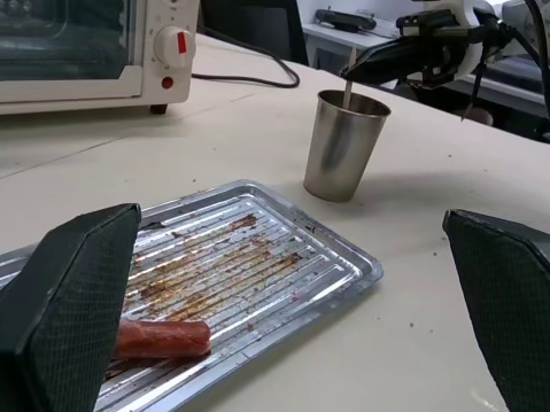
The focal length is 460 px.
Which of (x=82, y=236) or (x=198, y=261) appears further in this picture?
(x=198, y=261)

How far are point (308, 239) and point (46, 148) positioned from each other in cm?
23.1

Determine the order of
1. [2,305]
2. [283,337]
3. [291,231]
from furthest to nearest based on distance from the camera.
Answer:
[291,231], [283,337], [2,305]

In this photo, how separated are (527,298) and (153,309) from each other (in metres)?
0.20

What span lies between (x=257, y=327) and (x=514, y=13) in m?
0.36

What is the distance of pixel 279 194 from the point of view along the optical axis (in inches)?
14.28

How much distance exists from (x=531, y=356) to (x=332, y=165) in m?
0.32

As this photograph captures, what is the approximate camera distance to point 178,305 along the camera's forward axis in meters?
0.24

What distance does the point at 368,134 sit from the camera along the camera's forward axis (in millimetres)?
368

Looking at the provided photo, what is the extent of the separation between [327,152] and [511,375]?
311mm

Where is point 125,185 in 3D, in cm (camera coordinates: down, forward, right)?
(-1.6, 34.4, -11.3)

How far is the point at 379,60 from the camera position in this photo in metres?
0.37

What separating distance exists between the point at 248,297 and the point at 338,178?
0.16 metres

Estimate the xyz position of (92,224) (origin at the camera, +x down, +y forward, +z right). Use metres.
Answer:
(0.003, 0.080, -0.033)

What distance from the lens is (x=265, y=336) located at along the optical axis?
0.738 feet

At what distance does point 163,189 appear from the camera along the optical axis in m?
0.35

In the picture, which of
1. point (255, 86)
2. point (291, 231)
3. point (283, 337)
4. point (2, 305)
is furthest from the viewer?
point (255, 86)

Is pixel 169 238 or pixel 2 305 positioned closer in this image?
pixel 2 305

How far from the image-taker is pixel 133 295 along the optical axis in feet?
0.79

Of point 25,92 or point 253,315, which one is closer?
point 253,315

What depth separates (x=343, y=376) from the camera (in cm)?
22.5

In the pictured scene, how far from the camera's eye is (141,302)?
0.783ft

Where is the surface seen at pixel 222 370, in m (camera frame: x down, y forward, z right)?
(0.072, 0.201, -0.023)
